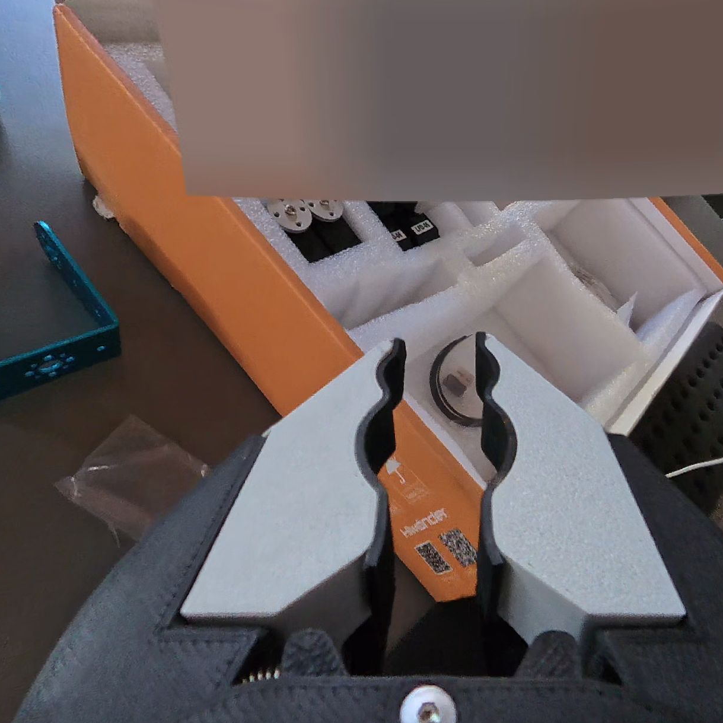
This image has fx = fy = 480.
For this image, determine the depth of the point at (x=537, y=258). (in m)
0.286 metres
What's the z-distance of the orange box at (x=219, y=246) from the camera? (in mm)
211 millimetres
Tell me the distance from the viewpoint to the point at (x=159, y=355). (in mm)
248 millimetres
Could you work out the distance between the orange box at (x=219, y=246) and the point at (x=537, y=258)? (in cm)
18.3 centimetres
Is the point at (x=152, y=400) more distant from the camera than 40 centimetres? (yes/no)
No
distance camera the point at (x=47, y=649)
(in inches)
7.1 inches
